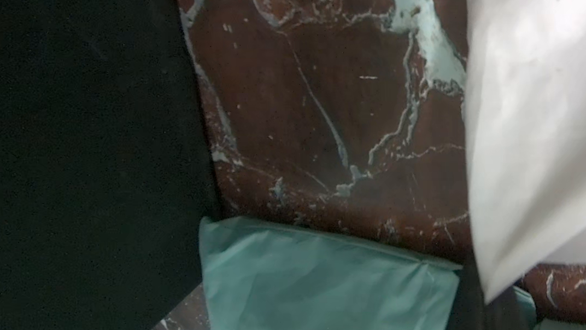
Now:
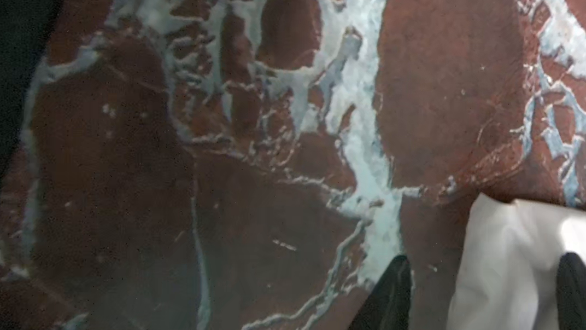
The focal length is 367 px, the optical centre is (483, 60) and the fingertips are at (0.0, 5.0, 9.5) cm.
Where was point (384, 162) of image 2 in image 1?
out of view
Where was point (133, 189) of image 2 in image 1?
[265, 79]
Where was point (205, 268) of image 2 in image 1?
[328, 118]
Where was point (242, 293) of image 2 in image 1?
[357, 127]
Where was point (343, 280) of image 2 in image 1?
[418, 88]
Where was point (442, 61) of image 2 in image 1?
out of view
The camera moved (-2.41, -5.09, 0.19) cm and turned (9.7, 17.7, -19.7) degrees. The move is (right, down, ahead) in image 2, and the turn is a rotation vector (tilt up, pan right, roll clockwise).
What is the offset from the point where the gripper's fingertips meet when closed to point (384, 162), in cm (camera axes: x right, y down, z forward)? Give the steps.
Match in image 1: out of view, so can't triangulate
Depth by eye ≈ 11.3 cm
Right of the camera ≈ -3.1 cm
Down from the camera ≈ 2.9 cm
Offset = (right, down, depth) - fingertips = (-3.1, 2.9, 11.3) - (0.0, 5.0, 9.5) = (-3.1, -2.1, 1.8) cm
If I closed now, would that point be between the fingertips? no
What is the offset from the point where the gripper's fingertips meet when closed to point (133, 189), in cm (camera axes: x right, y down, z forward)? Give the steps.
Match in image 1: (265, 79)
Lens distortion: small
Corrected for the turn = (265, 79) rotated by (-9.7, -17.7, 19.7) degrees = (66, 35)
Shift in y = 35 - 189 = -154 px
Pixels from centre = 35 - 60 = -25 px
Depth = (focal length · move down - pixels from centre · move ahead) / shift = (367 · (-5.09) - (-25) · 0.19) / (-154) = (-1868.03 - (-4.75)) / (-154) = -1863.28 / (-154) = 12.1 cm
Right of the camera ≈ -11.6 cm
Down from the camera ≈ 4.0 cm
Offset = (right, down, depth) - fingertips = (-11.6, 4.0, 12.1) - (0.0, 5.0, 9.5) = (-11.6, -1.0, 2.6) cm
If I closed now, would that point be between the fingertips? no
